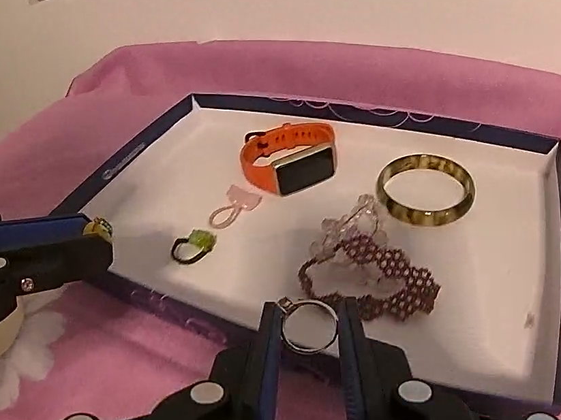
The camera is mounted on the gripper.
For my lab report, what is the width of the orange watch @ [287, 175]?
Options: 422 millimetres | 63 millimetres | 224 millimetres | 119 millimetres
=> 63 millimetres
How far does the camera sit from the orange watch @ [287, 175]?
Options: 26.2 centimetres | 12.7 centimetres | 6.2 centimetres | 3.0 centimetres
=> 26.2 centimetres
